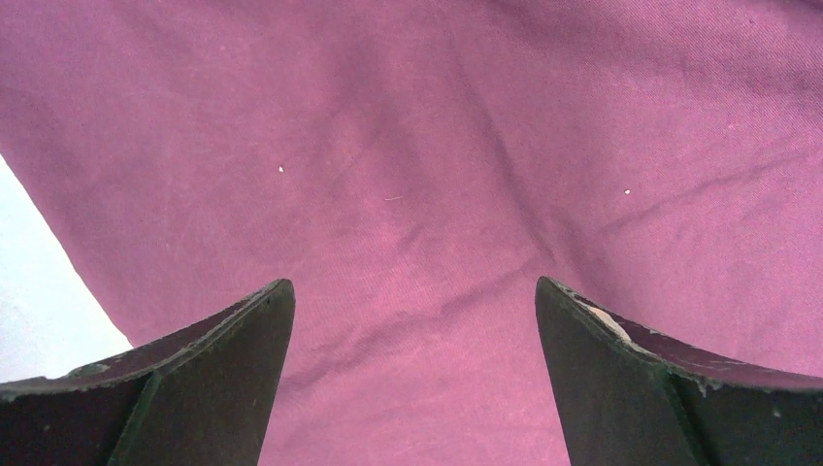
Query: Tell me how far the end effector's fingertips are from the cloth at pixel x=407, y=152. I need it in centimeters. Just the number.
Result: 9.5
